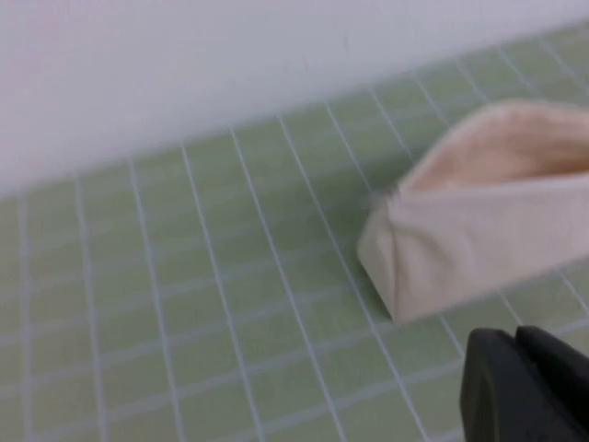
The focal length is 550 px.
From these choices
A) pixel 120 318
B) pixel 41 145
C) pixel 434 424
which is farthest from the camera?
pixel 41 145

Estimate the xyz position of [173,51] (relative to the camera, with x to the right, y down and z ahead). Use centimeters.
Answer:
(-10.0, -15.1, 47.4)

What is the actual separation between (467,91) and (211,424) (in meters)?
0.392

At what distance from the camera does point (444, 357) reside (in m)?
0.379

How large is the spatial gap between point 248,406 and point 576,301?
23.7 cm

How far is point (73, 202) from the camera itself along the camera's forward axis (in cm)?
50.3

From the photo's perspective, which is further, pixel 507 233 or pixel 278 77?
pixel 278 77

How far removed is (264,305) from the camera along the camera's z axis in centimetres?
41.7

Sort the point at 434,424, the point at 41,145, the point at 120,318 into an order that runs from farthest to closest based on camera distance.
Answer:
the point at 41,145 → the point at 120,318 → the point at 434,424

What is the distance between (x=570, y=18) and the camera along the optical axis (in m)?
0.595

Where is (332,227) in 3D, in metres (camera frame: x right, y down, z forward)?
(0.035, -0.001, 0.460)

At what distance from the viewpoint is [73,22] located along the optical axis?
16.92 inches

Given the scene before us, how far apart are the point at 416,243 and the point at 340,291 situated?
9.2 centimetres

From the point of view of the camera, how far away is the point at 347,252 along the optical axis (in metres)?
0.442

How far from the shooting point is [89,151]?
1.705 feet

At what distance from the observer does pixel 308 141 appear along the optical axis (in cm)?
53.0

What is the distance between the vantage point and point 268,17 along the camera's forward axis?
47.9 centimetres

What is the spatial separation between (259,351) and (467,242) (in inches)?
6.28

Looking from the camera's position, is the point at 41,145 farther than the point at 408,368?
Yes

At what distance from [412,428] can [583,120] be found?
0.255m

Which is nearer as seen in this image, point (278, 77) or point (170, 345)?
point (170, 345)

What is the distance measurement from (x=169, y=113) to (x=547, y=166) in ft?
1.077

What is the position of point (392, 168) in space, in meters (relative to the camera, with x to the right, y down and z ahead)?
(0.090, -0.053, 0.494)
